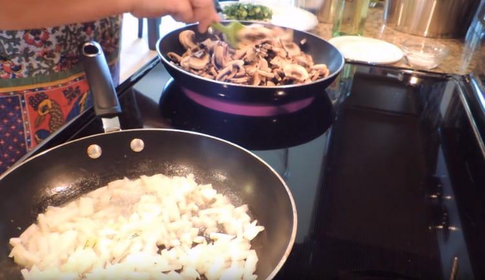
Along the viewing direction, how far away is the black frying pan @ column 251, row 91, in cm?
Answer:
Approx. 82.4 cm
ok so the pile of sliced mushrooms @ column 249, row 58 or the white plate @ column 367, row 49, which is the big one
Answer:
The pile of sliced mushrooms
distance camera the pile of sliced mushrooms @ column 249, row 58
(Unit: cm)
Answer:
Approx. 91.8 cm
